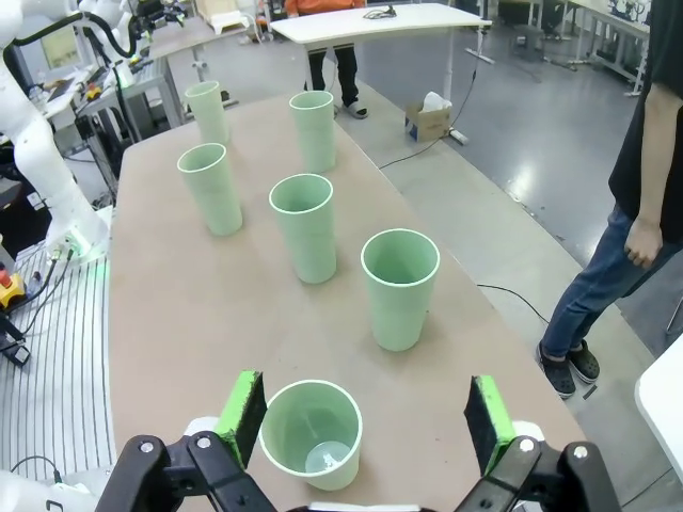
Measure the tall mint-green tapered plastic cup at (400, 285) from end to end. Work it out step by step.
Real size ~ 15.7 cm
Endpoints: (400, 229), (400, 350)
Size in pixels = 350 - 229 = 121 px
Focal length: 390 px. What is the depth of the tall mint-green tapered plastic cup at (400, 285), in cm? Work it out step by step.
Distance = focal length * real size / size in pixels = 390 * 15.7 / 121 = 50.6 cm
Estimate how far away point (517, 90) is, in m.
2.681
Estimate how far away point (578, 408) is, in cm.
102.3
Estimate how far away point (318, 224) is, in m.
0.531
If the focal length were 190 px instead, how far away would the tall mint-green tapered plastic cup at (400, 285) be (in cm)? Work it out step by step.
Distance = focal length * real size / size in pixels = 190 * 15.7 / 121 = 24.7 cm
